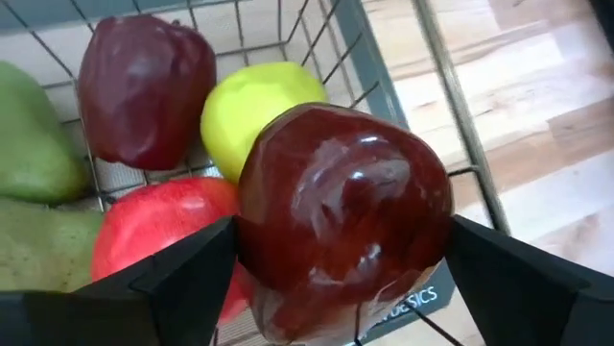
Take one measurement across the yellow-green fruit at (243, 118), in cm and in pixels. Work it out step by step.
True size ≈ 6.6 cm
Edges: (207, 152), (301, 66)
Apparent size = √((301 − 207)² + (152 − 66)²) = 127 px
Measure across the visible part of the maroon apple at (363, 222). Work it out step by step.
True size ≈ 6.5 cm
Edges: (239, 222), (449, 222)
Apparent size = 449 − 239 = 210 px
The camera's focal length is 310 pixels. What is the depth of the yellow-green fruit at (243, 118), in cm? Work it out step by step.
Distance = focal length × true size / apparent size = 310 × 6.6 / 127 = 16.1 cm
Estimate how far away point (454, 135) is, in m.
0.248
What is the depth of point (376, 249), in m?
0.084
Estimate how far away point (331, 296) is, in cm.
8.5
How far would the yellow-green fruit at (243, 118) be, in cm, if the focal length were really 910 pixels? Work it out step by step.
Distance = focal length × true size / apparent size = 910 × 6.6 / 127 = 47.3 cm
